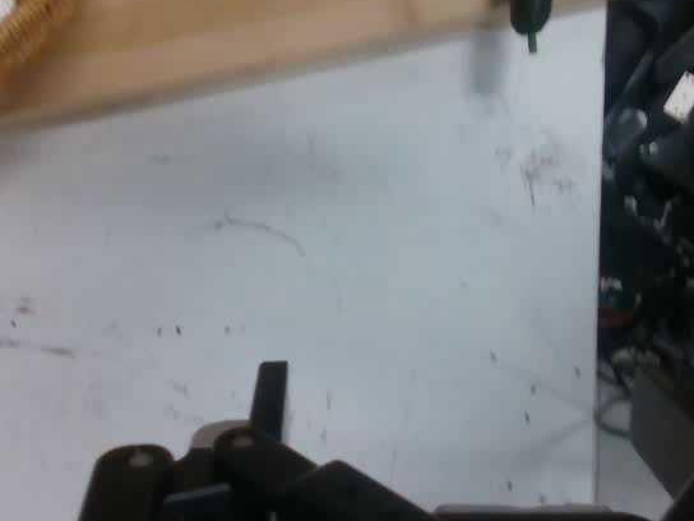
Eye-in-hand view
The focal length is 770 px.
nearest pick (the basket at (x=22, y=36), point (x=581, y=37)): the basket at (x=22, y=36)
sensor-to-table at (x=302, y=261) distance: 40 cm
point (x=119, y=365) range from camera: 40 cm
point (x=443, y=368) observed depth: 40 cm
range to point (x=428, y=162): 41 cm
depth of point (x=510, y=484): 40 cm
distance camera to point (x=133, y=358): 40 cm
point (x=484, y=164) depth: 41 cm
